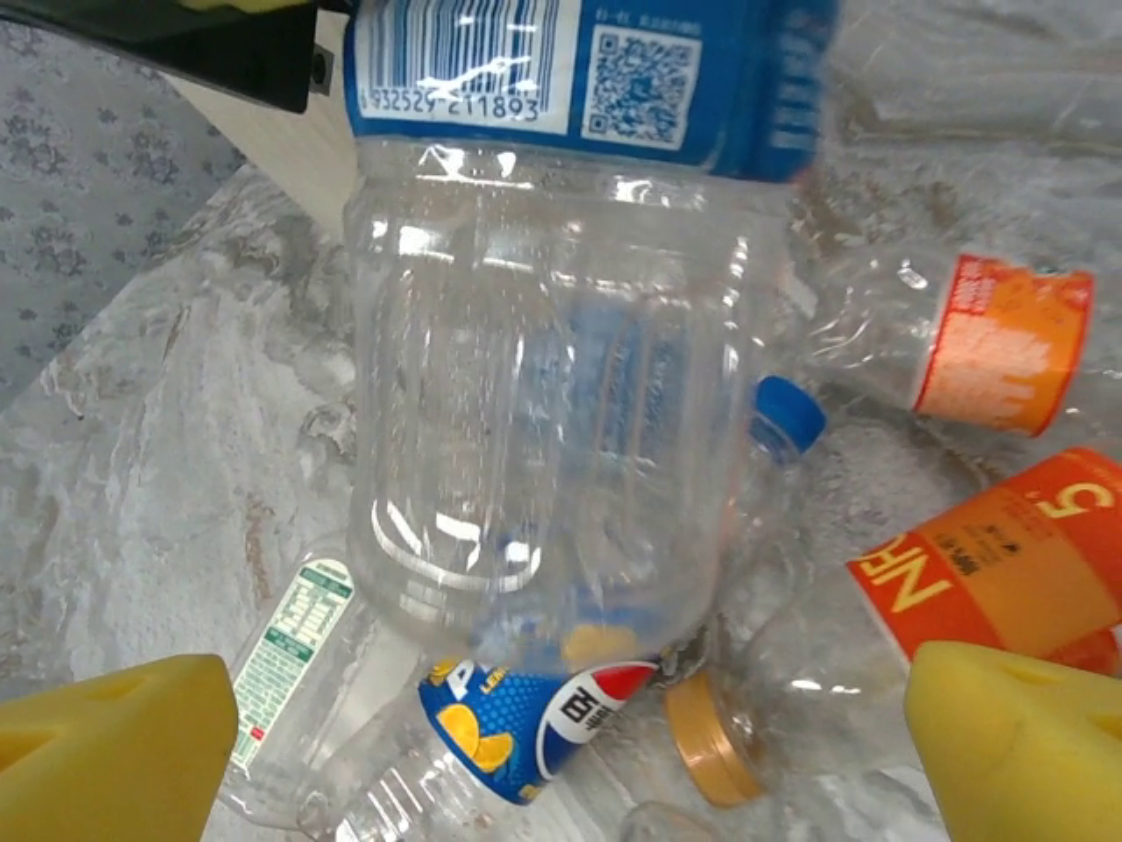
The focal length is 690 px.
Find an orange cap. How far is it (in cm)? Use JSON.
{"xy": [726, 781], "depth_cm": 20.4}
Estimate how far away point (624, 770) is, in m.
0.246
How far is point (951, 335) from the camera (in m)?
0.229
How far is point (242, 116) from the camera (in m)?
0.362
